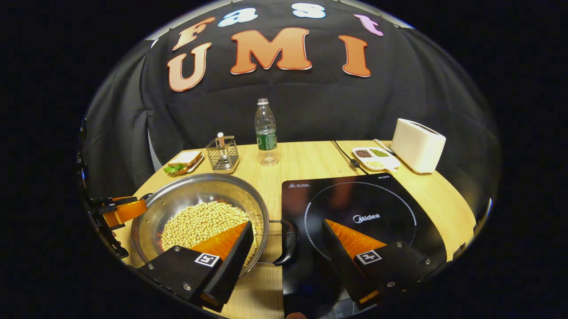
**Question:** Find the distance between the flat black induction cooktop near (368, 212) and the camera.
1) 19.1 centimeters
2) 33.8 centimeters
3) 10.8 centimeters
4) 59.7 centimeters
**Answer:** 1

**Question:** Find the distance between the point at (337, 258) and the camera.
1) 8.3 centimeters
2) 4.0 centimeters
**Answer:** 1

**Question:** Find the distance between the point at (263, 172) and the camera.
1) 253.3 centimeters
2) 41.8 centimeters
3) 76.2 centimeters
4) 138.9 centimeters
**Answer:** 2

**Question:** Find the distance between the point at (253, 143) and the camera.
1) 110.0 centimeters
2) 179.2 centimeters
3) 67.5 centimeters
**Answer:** 3

